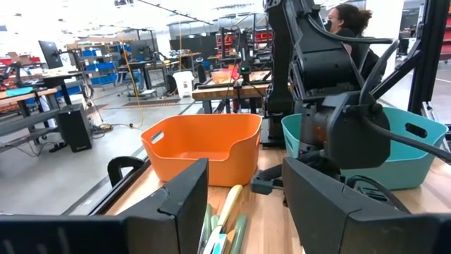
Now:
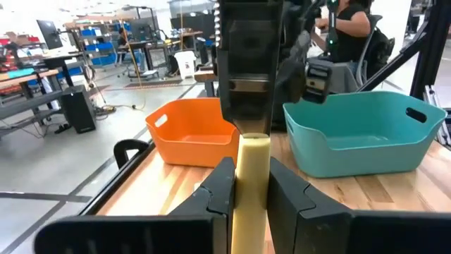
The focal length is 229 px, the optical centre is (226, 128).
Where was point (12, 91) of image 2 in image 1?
[9, 109]
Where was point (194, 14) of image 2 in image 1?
[192, 36]
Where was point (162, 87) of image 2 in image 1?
[160, 106]
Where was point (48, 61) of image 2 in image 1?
[47, 80]
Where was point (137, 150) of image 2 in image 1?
[131, 168]
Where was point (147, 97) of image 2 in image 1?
[145, 116]
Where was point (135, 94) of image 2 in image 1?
[133, 113]
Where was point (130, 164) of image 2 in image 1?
[124, 182]
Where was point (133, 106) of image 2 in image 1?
[130, 125]
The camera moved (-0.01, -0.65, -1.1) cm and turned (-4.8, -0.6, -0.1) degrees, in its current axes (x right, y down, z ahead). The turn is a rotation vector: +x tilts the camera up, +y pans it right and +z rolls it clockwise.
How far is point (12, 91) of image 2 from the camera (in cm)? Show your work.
In image 1: (9, 109)
Lens distortion: small
With the camera's turn undone = (9, 109) rotated by (4.8, 0.6, 0.1) degrees = (11, 89)
Parallax in y = 89 − 91 = -2 px, too small to triangulate
Estimated depth ≈ 345.8 cm
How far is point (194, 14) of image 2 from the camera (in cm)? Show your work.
In image 1: (192, 36)
Lens distortion: small
With the camera's turn undone = (192, 36) rotated by (4.8, 0.6, 0.1) degrees = (193, 13)
Parallax in x = 193 − 194 = -1 px, too small to triangulate
Estimated depth ≈ 517.0 cm
